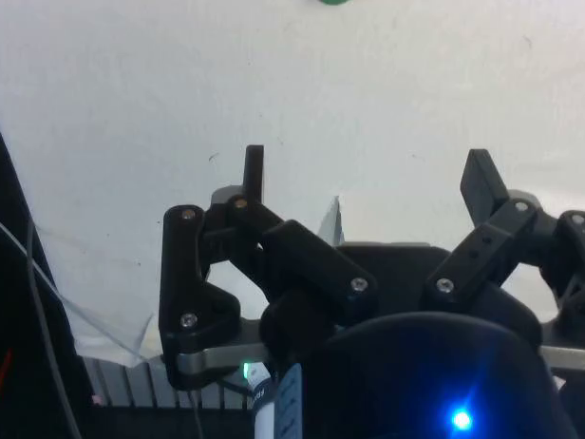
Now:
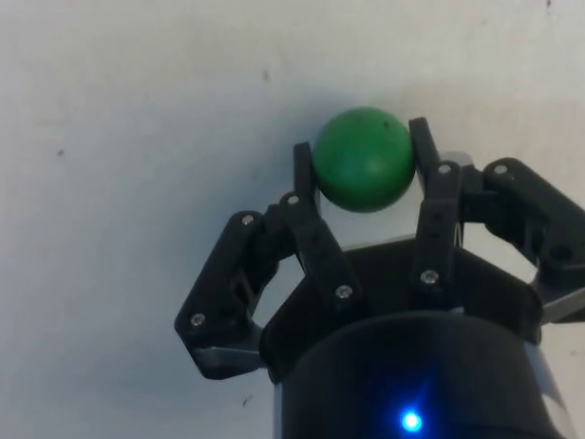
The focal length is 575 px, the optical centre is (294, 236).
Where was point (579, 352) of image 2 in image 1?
[420, 152]
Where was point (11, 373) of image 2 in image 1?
[62, 104]
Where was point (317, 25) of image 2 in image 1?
out of view
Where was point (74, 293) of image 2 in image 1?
[125, 50]
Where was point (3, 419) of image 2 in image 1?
[43, 141]
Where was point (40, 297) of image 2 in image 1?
[101, 49]
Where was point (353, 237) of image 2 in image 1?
[306, 45]
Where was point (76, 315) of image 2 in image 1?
[121, 67]
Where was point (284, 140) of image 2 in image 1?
out of view
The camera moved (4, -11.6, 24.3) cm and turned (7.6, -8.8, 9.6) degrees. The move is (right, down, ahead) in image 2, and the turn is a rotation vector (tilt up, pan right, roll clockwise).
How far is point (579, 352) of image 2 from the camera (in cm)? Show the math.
Same point in image 1: (420, 152)
Lens distortion: small
Without the rotation = (420, 152) rotated by (-7.6, 8.8, -9.6) degrees = (504, 199)
Disparity in y = 199 - 352 = -153 px
Pixels from centre = 199 - 236 = -37 px
Depth = (focal length × move down - pixels from centre × move ahead) / disparity = (575 × (-11.6) - (-37) × 24.3) / (-153) = (-6670 - (-899.1)) / (-153) = -5770.9 / (-153) = 37.7 cm
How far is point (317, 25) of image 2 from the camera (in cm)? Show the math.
Same point in image 1: out of view, so can't triangulate
Estimated depth ≈ 25.7 cm
